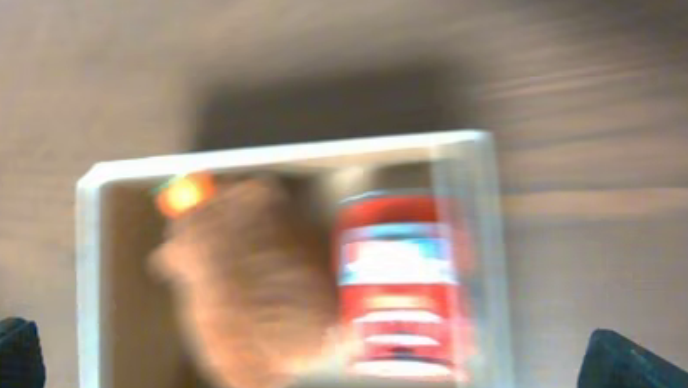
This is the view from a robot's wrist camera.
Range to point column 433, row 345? 10.9 inches
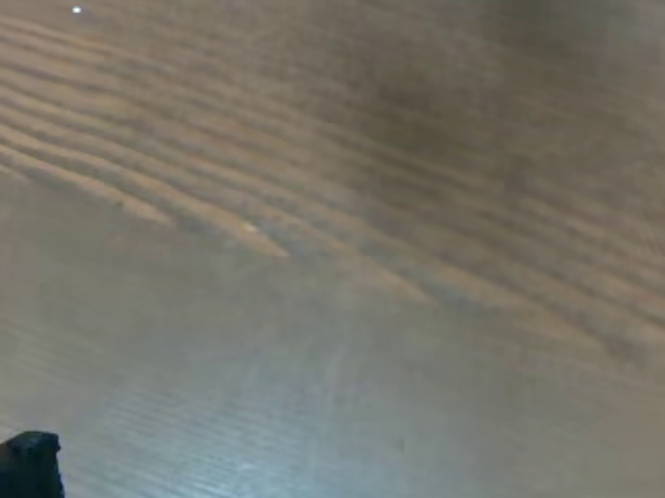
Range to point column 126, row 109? 13.8 inches
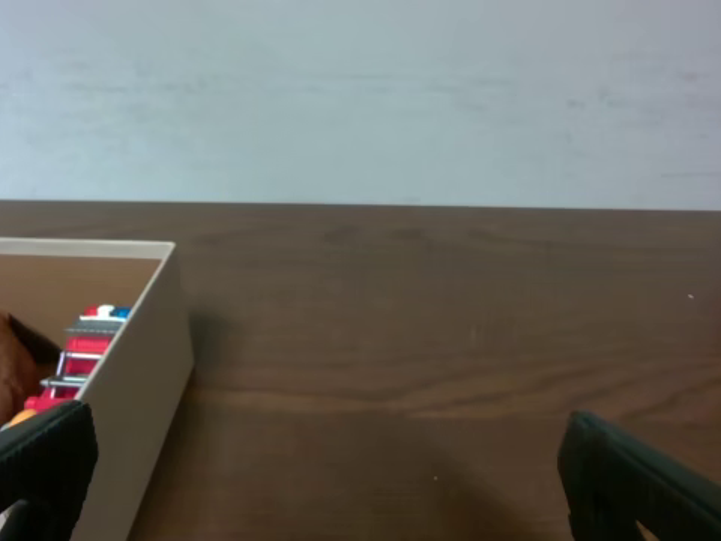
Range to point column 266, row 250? 19.9 inches
